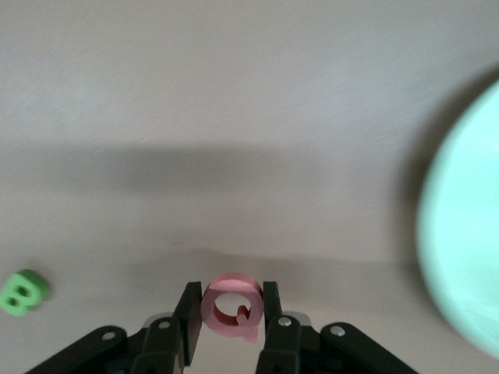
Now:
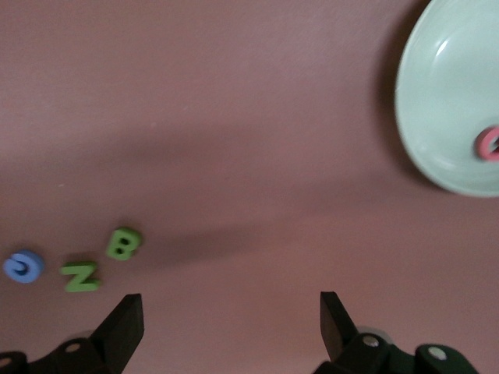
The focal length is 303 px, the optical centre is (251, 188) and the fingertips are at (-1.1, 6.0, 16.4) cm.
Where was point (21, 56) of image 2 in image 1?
out of view
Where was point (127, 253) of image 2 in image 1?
[22, 308]
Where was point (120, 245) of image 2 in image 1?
[15, 294]
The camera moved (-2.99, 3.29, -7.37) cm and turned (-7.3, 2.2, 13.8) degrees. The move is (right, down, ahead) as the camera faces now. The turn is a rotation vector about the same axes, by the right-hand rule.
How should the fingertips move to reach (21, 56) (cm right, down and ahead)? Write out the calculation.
In image 1: out of view, so can't triangulate
Estimated depth ~ 24.7 cm
Right of the camera ~ -19.0 cm
Down from the camera ~ -10.9 cm
From the fingertips = (right, down, depth) - fingertips = (-19.0, -10.9, 24.7) - (-1.1, 6.0, 16.4) = (-17.9, -16.9, 8.3) cm
Between the fingers? no
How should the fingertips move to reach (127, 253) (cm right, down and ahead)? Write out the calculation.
In image 1: (22, 308)
Lens distortion: small
Without the rotation = (22, 308) rotated by (7.3, -2.2, -13.8) degrees = (46, 319)
Parallax in x = 46 - 127 = -81 px
Pixels from centre = 46 - 251 = -205 px
Depth = (focal length * move right - pixels from centre * move ahead) / parallax = (303 * (-2.99) - (-205) * (-7.37)) / (-81) = (-905.97 - 1510.85) / (-81) = -2416.82 / (-81) = 29.8 cm
Right of the camera = (x - centre x) * depth / focal length = (127 - 251) * 29.8 / 303 = -12.2 cm
Down from the camera = (y - centre y) * depth / focal length = (253 - 188) * 29.8 / 303 = 6.4 cm
From the fingertips = (right, down, depth) - fingertips = (-12.2, 6.4, 29.8) - (-1.1, 6.0, 16.4) = (-11.1, 0.4, 13.4) cm
Between the fingers? no
